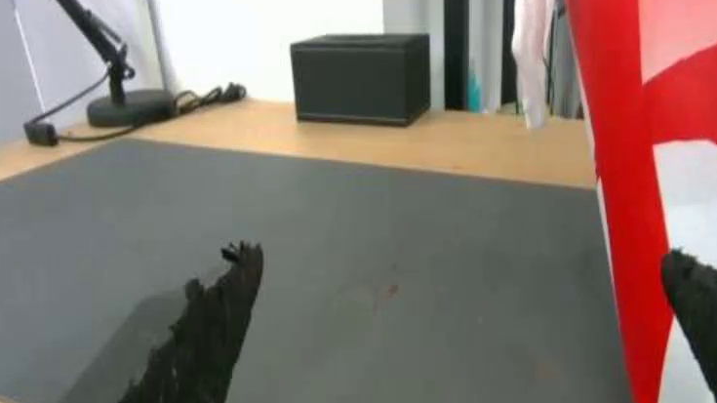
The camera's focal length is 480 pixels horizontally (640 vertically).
### What distance is the black box from the camera at, in mm? Just the number.
758

### Longest visible extent of the black box, in mm? Just the number.
226

